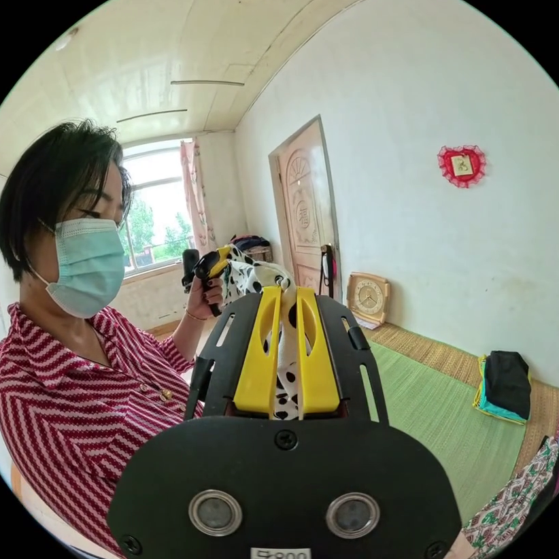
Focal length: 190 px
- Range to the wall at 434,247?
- 0.81 m
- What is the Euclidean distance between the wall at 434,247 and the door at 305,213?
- 1.18 m
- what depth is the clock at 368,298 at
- 1.25 m
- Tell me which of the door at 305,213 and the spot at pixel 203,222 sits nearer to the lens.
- the door at 305,213
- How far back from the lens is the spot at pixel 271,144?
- 1.75 m
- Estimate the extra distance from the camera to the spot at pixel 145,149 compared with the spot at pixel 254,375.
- 1.93 m
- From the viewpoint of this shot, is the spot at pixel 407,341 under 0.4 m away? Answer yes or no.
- no
